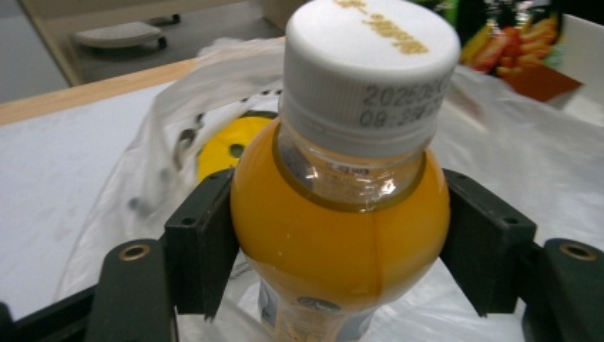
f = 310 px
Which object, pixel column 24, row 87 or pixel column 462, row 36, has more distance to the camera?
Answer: pixel column 24, row 87
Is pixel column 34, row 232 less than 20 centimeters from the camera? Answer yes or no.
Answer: no
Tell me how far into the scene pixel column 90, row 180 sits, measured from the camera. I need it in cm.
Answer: 28.2
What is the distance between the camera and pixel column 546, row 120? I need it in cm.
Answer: 16.1
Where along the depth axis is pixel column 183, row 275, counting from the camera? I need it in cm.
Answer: 7.0
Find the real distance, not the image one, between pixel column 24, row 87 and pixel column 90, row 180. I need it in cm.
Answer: 120.4
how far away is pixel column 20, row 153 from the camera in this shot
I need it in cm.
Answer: 30.3
